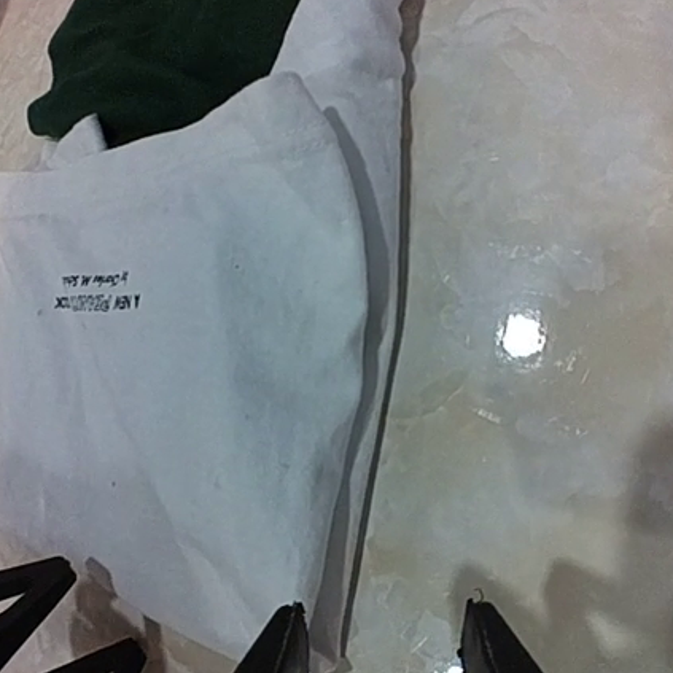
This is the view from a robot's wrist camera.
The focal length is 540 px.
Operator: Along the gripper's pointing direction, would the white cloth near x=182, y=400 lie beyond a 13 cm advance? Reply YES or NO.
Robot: NO
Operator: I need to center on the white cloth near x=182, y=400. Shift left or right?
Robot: Left, as far as I can tell.
